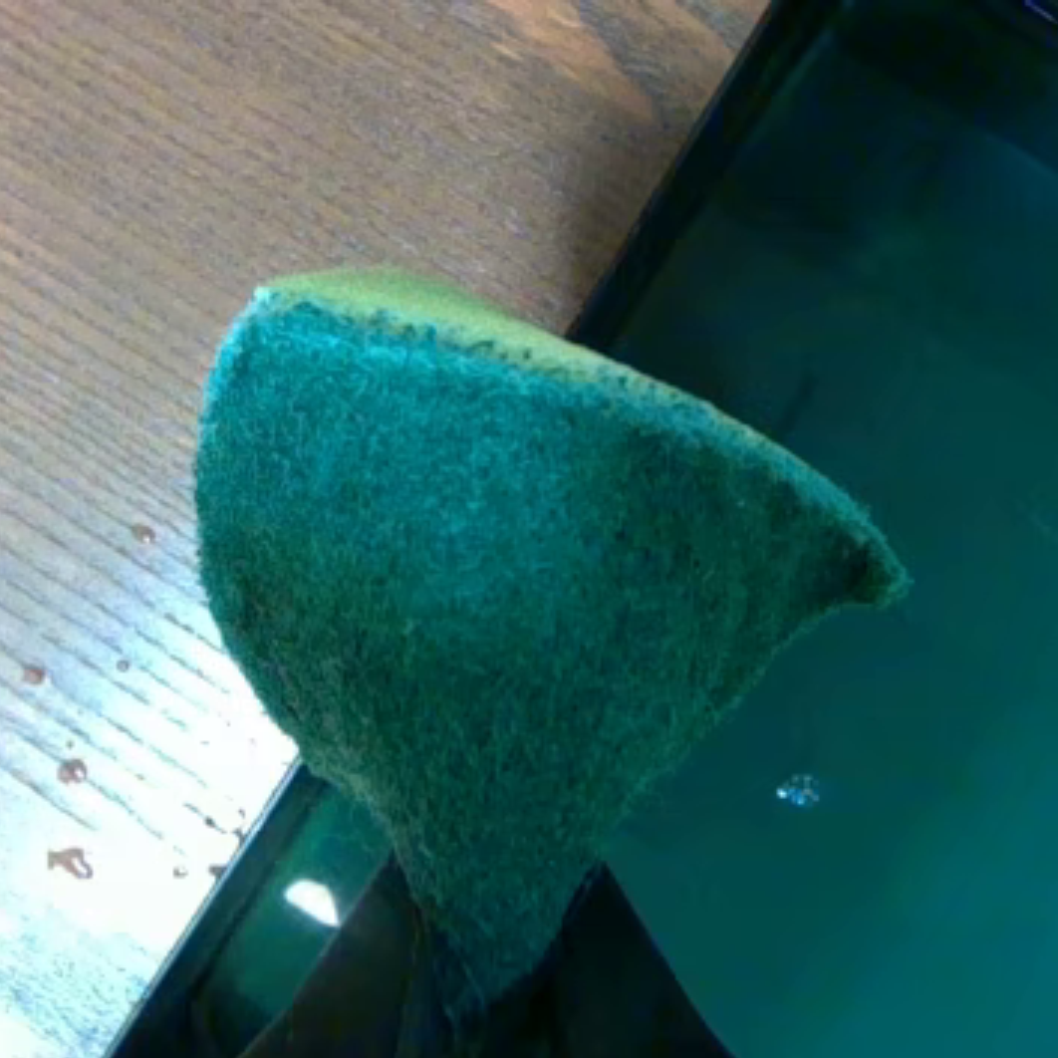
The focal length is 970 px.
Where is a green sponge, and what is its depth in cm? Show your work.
Location: (485, 659)
Endpoints: (228, 335), (668, 771)
Size in the image = √((668 - 228)² + (771 - 335)²) = 619 px
Actual size ≈ 5.1 cm
Depth = focal length × actual size / size in the image = 970 × 5.1 / 619 = 8.0 cm
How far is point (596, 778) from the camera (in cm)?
7.7
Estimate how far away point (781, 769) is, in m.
0.196
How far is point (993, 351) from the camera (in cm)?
18.4
